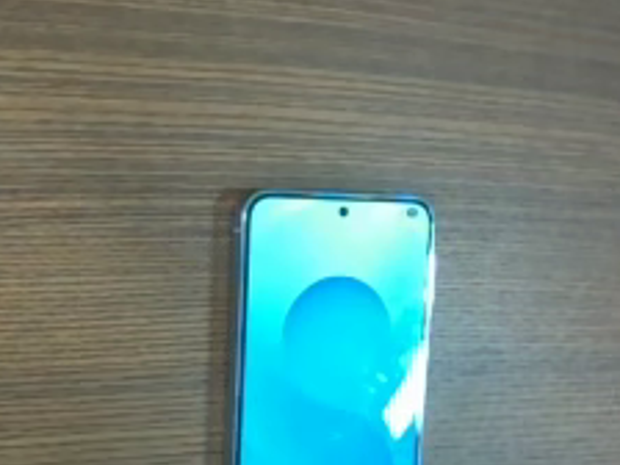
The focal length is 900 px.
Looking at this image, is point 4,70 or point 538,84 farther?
point 538,84

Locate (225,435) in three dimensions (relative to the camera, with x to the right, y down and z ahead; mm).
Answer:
(-27, 65, 288)

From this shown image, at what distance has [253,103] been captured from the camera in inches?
11.57

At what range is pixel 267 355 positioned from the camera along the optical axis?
0.943ft

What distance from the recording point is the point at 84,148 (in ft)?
0.864

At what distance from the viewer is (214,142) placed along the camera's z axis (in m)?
0.287

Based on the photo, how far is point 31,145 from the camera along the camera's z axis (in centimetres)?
25.5

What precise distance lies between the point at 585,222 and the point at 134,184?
0.180 meters

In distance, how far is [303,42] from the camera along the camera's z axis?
0.304 metres

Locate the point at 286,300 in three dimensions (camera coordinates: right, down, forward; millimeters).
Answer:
(-8, 22, 291)

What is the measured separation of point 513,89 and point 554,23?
30mm

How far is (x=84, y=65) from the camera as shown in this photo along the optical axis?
0.264 metres

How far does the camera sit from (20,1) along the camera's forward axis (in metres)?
0.254

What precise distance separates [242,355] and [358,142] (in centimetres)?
8.2

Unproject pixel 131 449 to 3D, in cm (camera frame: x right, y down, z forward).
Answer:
(-5.4, 6.7, 27.0)

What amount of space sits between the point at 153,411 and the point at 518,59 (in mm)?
182

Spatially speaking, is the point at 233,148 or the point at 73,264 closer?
the point at 73,264

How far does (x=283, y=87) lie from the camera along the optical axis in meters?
0.300

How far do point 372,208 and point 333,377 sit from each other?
0.056m

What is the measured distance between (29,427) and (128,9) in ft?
0.421

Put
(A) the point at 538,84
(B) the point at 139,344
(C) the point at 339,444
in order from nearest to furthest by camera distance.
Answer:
(B) the point at 139,344, (C) the point at 339,444, (A) the point at 538,84

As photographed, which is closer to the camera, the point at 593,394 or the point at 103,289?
the point at 103,289

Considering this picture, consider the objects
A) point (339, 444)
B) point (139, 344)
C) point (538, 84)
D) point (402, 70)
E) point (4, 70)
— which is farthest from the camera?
point (538, 84)
